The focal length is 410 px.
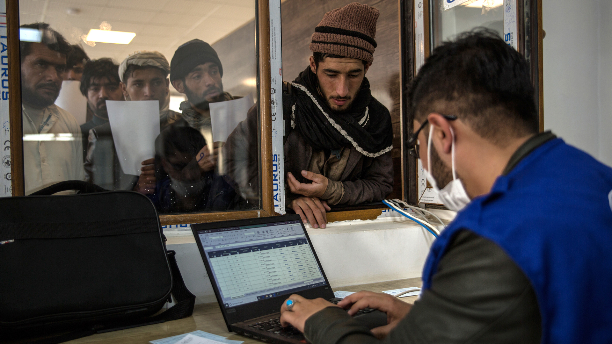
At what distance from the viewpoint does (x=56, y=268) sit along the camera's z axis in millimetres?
888

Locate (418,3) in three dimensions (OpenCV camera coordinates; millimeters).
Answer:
(488, -729, 1783)

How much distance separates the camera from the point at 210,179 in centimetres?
149

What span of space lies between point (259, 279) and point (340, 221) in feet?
2.13

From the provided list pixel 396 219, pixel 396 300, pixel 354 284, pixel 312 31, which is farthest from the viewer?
pixel 312 31

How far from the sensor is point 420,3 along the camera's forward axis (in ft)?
5.82

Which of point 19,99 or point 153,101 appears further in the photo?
point 153,101

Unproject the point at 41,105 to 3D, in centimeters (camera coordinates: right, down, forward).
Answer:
(-82, -21, 128)

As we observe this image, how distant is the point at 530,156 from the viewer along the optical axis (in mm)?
604

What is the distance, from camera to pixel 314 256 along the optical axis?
1.17m

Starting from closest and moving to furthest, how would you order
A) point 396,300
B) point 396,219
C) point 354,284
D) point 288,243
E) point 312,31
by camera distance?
point 396,300, point 288,243, point 354,284, point 396,219, point 312,31

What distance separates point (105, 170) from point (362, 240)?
914 mm

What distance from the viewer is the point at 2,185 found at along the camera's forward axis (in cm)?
116

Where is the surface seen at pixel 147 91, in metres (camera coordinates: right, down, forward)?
(-0.57, -0.29, 1.49)

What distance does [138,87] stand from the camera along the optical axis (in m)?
1.49

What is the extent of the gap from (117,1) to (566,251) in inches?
58.6

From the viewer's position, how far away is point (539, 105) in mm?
1478

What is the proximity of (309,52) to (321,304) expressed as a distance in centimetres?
237

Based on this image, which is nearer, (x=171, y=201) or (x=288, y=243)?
(x=288, y=243)

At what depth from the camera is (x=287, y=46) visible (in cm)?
312

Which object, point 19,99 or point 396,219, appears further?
point 396,219

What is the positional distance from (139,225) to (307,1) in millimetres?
2306

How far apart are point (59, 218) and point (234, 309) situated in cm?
45
